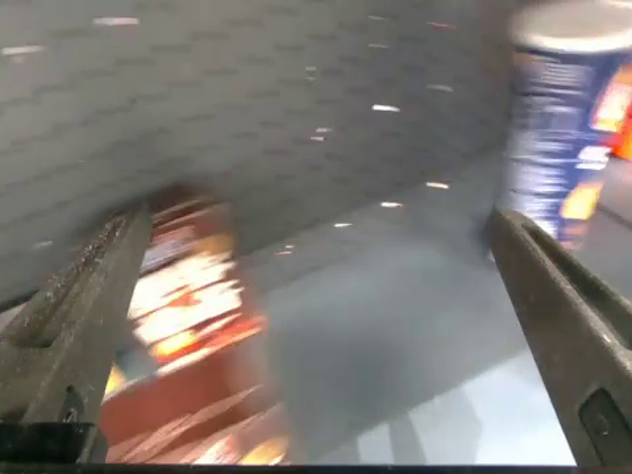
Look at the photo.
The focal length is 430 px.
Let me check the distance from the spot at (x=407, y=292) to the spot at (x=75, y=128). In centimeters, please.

Around 29.5 cm

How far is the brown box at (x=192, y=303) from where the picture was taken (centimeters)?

Around 32.4 cm

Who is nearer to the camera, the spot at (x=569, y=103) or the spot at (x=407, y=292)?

The spot at (x=569, y=103)

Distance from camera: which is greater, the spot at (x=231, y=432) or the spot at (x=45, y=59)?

The spot at (x=45, y=59)

